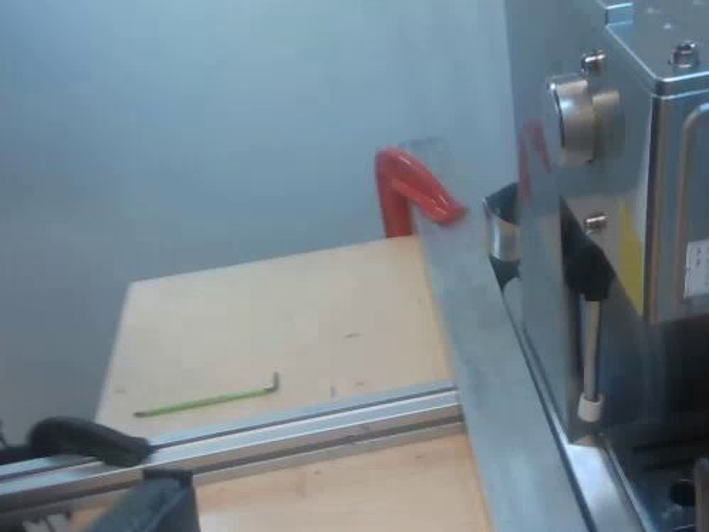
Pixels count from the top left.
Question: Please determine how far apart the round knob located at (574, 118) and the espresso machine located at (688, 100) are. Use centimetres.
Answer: Estimated: 7.1 cm.

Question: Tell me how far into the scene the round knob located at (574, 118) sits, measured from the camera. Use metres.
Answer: Around 0.347 m.

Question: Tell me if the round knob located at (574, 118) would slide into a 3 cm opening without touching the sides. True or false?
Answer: True

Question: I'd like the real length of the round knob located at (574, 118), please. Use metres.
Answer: Somewhere around 0.035 m.

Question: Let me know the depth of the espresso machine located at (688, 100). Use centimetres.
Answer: 28.1 cm or so.

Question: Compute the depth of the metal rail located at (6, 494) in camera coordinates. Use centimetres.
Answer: Looks like 58.2 cm.

